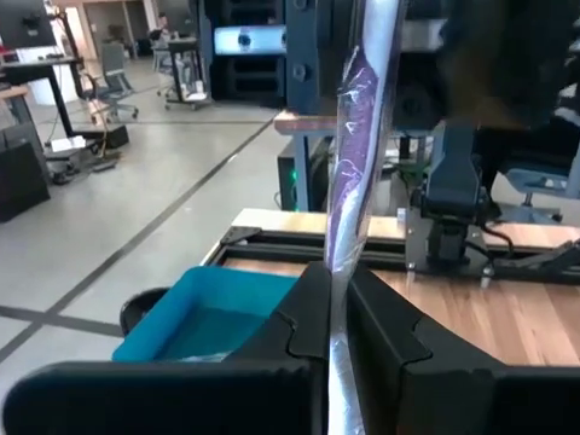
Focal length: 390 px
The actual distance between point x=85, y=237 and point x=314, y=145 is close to 5.7 ft.
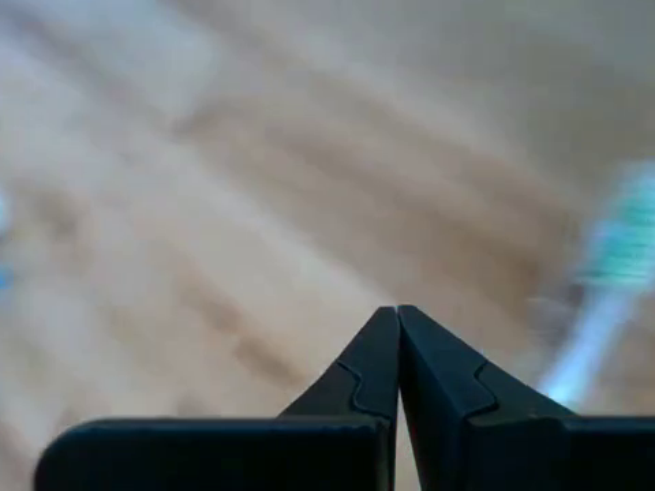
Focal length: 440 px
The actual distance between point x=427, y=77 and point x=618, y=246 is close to 0.2 ft.
